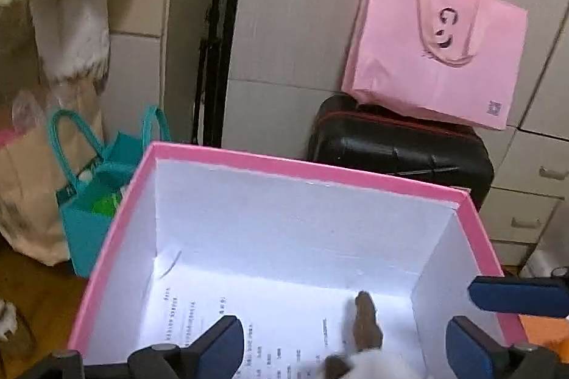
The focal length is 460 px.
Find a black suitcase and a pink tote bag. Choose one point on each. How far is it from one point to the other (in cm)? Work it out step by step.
Black suitcase: at (370, 138), depth ≈ 82.5 cm
Pink tote bag: at (434, 49), depth ≈ 79.2 cm
Offset across the image ≈ 20.5 cm
Depth offset = 82.5 − 79.2 = 3.3 cm
Distance = √(offset across the image² + depth offset²) = √(20.5² + 3.3²) = 20.8 cm
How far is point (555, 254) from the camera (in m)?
1.26
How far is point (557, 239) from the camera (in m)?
1.25
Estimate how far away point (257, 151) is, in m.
1.05
